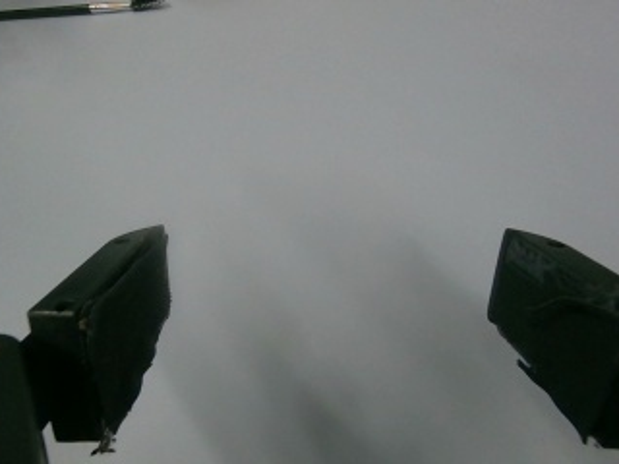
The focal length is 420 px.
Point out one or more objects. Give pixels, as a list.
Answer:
- brush (51, 10)

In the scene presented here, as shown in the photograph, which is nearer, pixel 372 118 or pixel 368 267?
pixel 368 267

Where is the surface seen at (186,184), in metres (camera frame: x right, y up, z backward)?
(-0.063, 0.024, -0.212)

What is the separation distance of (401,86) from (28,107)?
8.98 inches

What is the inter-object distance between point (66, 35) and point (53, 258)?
0.632ft

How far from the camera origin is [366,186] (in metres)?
0.207

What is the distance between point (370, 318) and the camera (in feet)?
0.559

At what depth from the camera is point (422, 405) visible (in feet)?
0.498

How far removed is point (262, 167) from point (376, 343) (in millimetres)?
105

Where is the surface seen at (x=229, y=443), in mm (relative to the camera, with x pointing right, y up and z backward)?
(-28, -75, -146)

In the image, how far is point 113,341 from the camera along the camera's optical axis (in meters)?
0.068

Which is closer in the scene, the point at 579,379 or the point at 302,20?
the point at 579,379

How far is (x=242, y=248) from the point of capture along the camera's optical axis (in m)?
0.190

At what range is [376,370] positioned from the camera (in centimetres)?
15.9

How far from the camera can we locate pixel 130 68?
0.877 feet

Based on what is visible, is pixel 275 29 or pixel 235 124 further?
pixel 275 29

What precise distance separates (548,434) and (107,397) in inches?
5.71

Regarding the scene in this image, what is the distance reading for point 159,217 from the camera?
201mm
